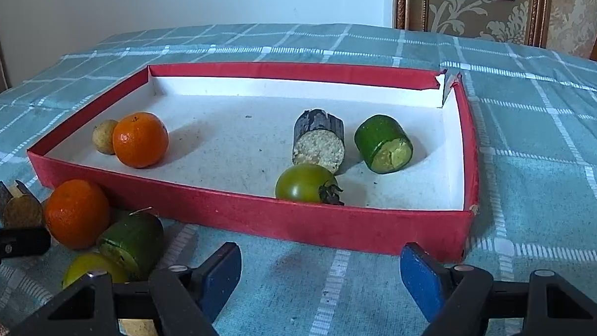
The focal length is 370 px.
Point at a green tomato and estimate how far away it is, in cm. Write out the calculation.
Location: (304, 183)
Endpoints: (277, 180), (337, 184)
Apparent size = sqrt((337 - 277)**2 + (184 - 180)**2) = 60 px
Real size ~ 3.2 cm
Distance = focal length * real size / apparent size = 370 * 3.2 / 60 = 19.7 cm
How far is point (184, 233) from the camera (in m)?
0.200
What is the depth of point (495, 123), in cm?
30.5
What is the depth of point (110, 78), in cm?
45.1
